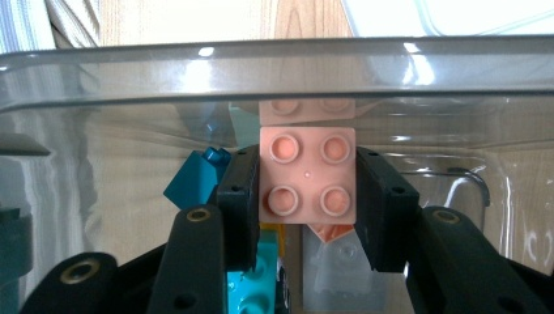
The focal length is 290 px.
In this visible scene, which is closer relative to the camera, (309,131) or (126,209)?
(309,131)

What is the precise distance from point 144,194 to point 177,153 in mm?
34

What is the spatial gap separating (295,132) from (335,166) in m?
0.019

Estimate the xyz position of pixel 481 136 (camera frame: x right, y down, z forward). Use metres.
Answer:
(0.125, -0.012, 0.172)

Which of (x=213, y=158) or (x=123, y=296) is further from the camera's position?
(x=213, y=158)

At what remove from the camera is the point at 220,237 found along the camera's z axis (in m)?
0.064

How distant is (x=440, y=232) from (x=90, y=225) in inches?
8.04

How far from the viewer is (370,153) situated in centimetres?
9.9

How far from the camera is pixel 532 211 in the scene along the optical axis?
0.173 metres

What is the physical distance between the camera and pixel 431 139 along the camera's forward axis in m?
0.173

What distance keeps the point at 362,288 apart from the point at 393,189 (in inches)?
5.04

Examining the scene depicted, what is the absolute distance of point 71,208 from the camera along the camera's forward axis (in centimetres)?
18.8

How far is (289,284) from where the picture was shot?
0.178 metres

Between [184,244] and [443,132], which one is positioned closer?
[184,244]

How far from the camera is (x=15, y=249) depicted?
0.251 feet

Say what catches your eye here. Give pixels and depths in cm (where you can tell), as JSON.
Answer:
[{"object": "clear plastic box", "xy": [275, 67]}, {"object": "teal brick", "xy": [197, 178], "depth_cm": 14.3}, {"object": "pale pink four-stud brick", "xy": [307, 183], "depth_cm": 10.1}]

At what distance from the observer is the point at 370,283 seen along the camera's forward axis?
0.177 meters

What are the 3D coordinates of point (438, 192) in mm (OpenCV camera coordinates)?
(100, 23, 174)
